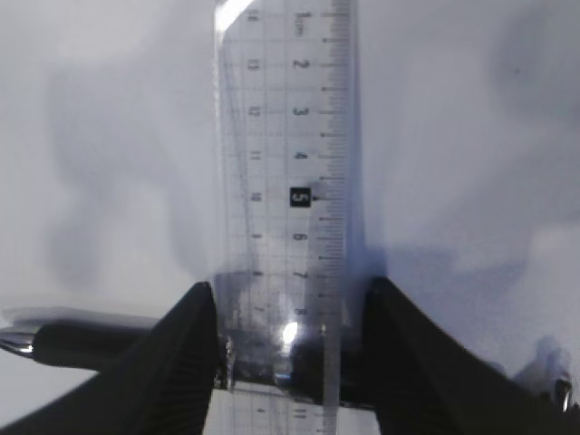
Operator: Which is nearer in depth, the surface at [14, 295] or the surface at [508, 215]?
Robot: The surface at [508, 215].
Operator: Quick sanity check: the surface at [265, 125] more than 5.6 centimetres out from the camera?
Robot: Yes.
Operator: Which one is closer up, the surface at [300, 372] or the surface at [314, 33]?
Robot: The surface at [314, 33].
